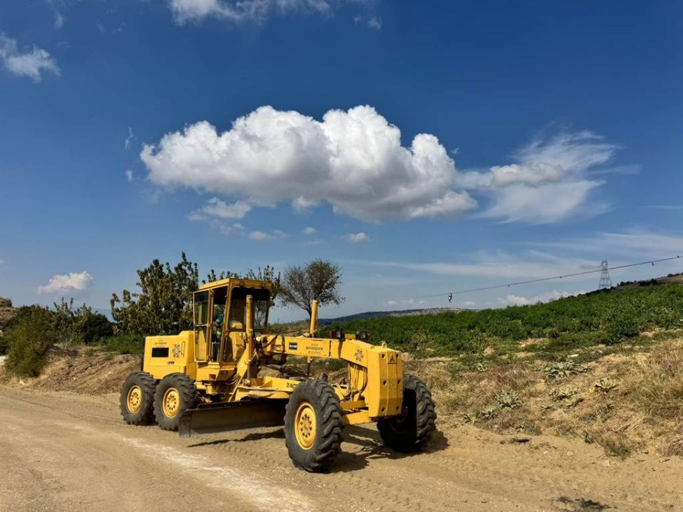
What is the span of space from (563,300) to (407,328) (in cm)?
819

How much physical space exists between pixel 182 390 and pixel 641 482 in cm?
786

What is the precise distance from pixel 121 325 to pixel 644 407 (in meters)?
32.2

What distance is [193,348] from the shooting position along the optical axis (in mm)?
11477

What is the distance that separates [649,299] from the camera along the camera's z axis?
20094 mm

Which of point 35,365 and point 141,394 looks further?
point 35,365

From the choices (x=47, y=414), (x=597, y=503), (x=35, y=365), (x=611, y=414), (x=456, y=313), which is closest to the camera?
(x=597, y=503)

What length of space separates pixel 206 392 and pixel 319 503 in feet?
18.5

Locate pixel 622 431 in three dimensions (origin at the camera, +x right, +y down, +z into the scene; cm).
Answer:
(439, 273, 820)

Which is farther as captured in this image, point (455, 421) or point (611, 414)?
point (455, 421)

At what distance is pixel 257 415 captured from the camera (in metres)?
9.68

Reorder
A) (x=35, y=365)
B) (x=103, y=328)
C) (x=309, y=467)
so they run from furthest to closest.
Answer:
(x=103, y=328) → (x=35, y=365) → (x=309, y=467)

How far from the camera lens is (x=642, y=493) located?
252 inches

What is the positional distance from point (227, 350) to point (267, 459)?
3.10 m

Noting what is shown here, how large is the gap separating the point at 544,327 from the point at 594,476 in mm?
13163

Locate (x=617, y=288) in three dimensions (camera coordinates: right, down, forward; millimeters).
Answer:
(15800, 1849, 30000)

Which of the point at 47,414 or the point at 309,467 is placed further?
the point at 47,414

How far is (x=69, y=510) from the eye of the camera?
5.75m

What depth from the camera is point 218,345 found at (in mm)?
10891

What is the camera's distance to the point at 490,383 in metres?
11.7

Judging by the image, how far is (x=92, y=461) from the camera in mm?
7801

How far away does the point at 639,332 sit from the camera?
1522 cm

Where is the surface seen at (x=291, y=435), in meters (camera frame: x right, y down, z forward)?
(-0.75, 2.68, 7.84)
